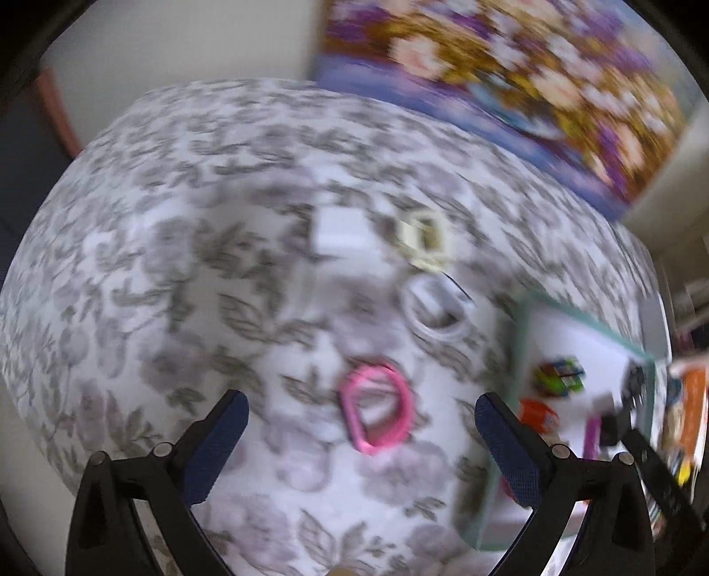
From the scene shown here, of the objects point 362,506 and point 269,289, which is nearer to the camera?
point 362,506

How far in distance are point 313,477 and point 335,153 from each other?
319 mm

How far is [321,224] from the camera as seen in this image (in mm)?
210

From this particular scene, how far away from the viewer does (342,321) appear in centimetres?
21.3

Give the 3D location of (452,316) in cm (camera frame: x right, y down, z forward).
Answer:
(8.0, 0.4, 22.4)

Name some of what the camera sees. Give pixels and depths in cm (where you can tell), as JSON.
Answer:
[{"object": "white block", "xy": [339, 231], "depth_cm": 21.0}, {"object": "pink band", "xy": [376, 414]}]

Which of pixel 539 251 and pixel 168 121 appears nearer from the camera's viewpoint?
pixel 539 251

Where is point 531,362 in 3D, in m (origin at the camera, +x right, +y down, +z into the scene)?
(0.161, 0.047, 0.215)

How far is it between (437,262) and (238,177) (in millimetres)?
227

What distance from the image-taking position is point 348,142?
0.28 m

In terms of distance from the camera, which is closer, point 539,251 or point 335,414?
point 335,414

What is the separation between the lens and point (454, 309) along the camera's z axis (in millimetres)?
225

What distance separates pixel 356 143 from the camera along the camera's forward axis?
0.28 meters

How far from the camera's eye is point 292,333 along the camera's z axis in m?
0.20

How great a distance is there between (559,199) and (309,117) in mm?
384

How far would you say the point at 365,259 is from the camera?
0.762 feet

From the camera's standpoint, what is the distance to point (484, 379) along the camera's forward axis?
0.686ft

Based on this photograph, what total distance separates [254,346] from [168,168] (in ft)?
0.90
